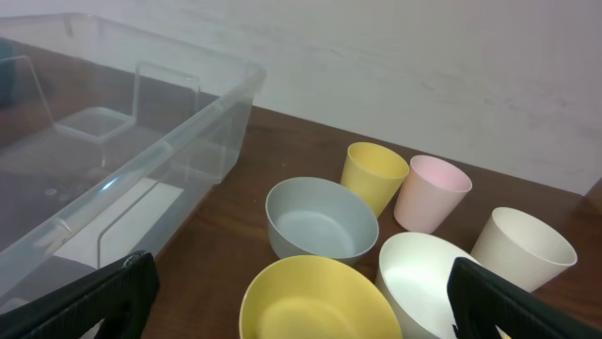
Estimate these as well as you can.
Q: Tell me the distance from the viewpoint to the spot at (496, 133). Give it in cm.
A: roughly 58.3 cm
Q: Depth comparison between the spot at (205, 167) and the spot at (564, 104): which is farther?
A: the spot at (564, 104)
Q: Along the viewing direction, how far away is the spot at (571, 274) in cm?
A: roughly 39.9 cm
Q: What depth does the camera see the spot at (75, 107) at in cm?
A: roughly 42.9 cm
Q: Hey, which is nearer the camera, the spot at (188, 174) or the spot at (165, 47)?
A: the spot at (188, 174)
